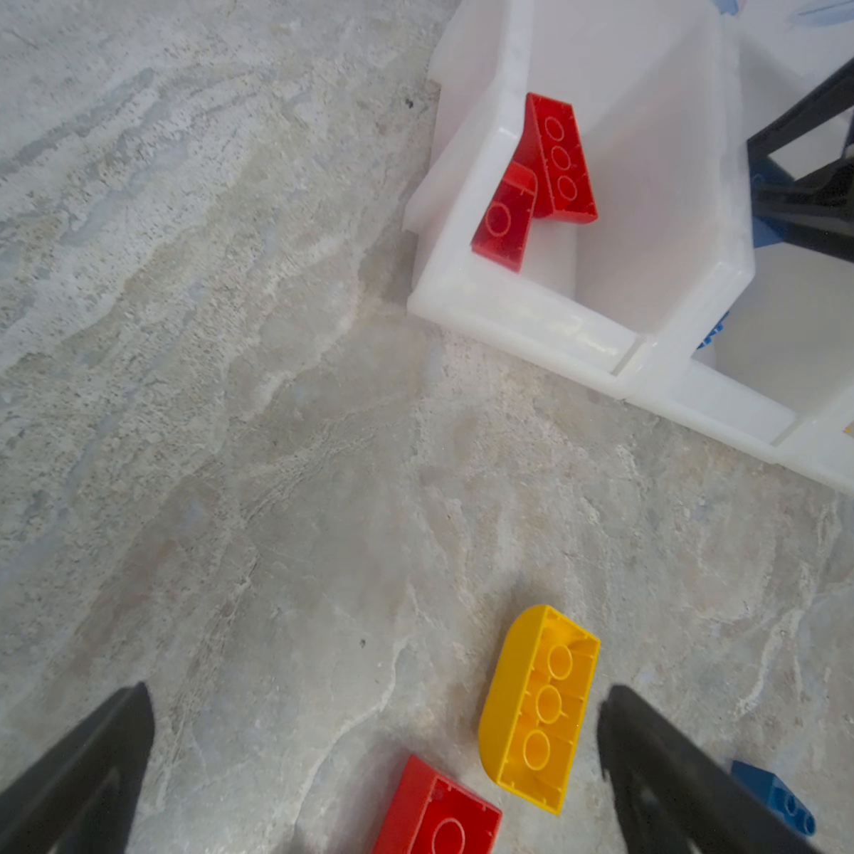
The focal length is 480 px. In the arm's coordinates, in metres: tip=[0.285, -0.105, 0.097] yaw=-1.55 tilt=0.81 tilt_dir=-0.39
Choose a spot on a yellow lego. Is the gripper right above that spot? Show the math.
Yellow lego: at (544, 674)
Where the gripper would land: (274, 651)
Gap right in the image: about 0.107 m
Gap up in the image: about -0.012 m
Image right, in the arm's axes = (cos(yaw), sin(yaw)) = (cos(-1.55), sin(-1.55)) = (0.021, -1.000)
Image up, in the arm's axes = (-sin(yaw), cos(yaw)) = (1.000, 0.021)
Move = gap right * image right + gap up * image up = 0.107 * (0.021, -1.000) + (-0.012) * (1.000, 0.021) = (-0.010, -0.107) m
Target = tip + move = (0.285, -0.105) + (-0.010, -0.107) = (0.275, -0.212) m
Distance to move = sqrt((-0.010)^2 + (-0.107)^2) = 0.107 m
Lined up (within 0.02 m)? 0.107 >= 0.02, so no
